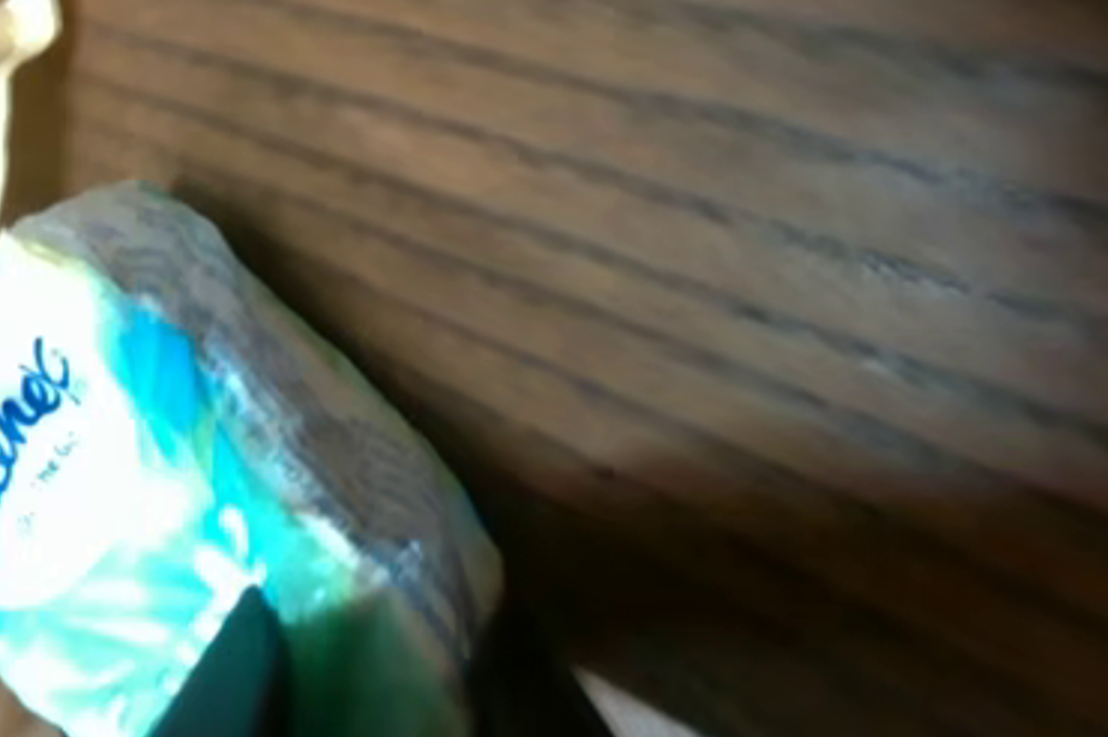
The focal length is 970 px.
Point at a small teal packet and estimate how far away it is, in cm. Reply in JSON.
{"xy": [166, 465], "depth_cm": 9.1}
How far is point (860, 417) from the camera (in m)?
0.08
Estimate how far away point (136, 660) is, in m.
0.10
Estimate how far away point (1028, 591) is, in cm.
7.5
